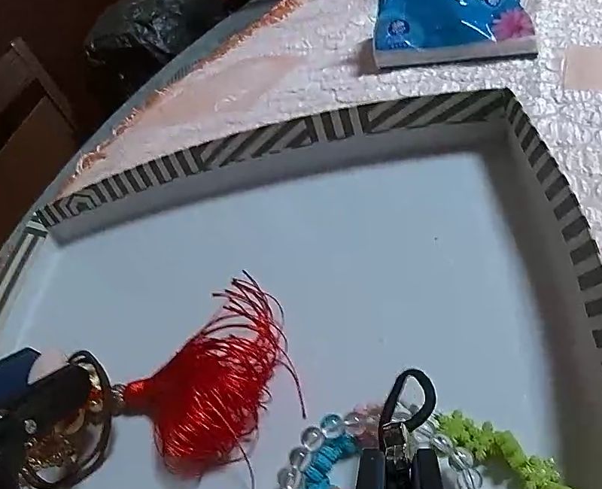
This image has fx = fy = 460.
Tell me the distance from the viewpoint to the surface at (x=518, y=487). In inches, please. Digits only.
4.6
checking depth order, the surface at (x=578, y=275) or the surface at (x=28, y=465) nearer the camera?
surface at (x=578, y=275)
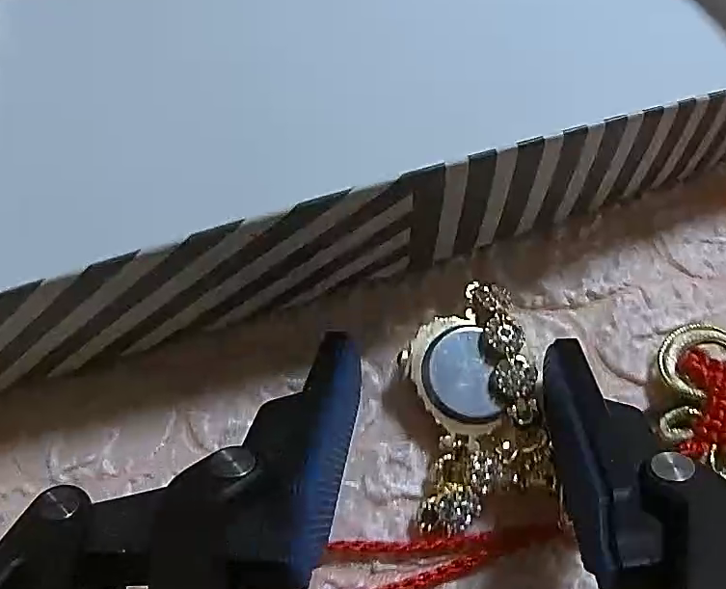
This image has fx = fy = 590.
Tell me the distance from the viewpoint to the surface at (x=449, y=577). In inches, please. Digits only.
4.2
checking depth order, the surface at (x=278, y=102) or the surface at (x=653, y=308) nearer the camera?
surface at (x=653, y=308)
